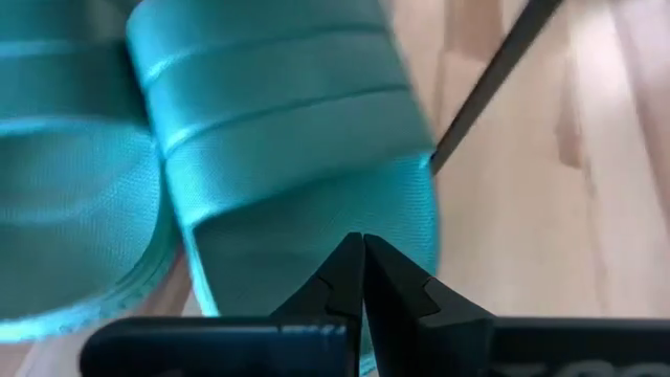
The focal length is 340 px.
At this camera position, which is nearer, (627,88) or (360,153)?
(360,153)

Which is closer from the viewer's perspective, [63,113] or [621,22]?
[63,113]

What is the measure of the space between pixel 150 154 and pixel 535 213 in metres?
0.185

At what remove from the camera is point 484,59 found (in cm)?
22.6

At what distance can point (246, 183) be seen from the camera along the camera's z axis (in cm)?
11.6

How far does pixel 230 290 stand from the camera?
4.66 inches

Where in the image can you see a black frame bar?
[492,84]

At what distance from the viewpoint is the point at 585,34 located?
0.258 metres

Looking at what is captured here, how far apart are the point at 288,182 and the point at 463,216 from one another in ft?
0.318

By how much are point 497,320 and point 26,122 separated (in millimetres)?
155

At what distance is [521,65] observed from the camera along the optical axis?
0.230m

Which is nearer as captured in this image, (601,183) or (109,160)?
(109,160)

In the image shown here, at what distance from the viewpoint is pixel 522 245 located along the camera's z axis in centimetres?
16.8

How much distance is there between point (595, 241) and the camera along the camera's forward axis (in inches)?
6.91

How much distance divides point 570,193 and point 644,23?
20.6 centimetres

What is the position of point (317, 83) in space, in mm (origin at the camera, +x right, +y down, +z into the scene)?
(-8, -42, 130)

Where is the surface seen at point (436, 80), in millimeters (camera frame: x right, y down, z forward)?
(61, -70, 211)

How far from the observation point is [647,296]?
166 mm
